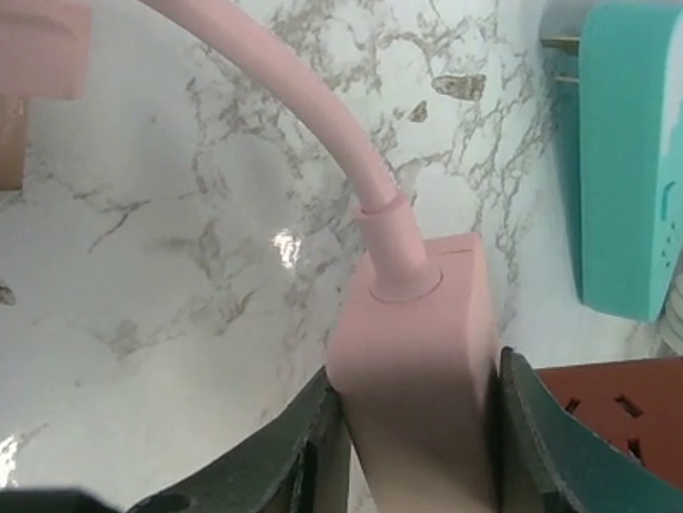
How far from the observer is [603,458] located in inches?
3.36

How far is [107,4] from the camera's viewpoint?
0.148 m

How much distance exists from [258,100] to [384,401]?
88 mm

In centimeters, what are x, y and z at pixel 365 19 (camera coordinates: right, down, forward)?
(0.7, -6.6, 19.2)

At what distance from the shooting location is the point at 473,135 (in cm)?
23.0

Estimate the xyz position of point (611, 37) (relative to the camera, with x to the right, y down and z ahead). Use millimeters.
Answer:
(90, -73, 217)

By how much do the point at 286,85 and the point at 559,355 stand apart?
0.723ft

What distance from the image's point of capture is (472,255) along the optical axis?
134 millimetres

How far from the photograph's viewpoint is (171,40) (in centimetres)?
15.8

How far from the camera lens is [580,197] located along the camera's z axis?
0.920 ft

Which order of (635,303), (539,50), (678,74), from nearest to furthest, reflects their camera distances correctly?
(678,74), (539,50), (635,303)

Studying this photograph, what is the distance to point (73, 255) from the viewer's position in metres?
0.151

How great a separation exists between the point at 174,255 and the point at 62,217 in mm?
26

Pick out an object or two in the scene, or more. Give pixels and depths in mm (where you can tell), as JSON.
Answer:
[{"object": "pink power strip", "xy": [418, 374], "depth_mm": 118}, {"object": "pink cable", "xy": [239, 38]}]

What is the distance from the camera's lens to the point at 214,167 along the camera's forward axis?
0.169 m

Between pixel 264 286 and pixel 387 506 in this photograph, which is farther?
pixel 264 286

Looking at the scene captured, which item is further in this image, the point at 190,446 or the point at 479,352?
the point at 190,446
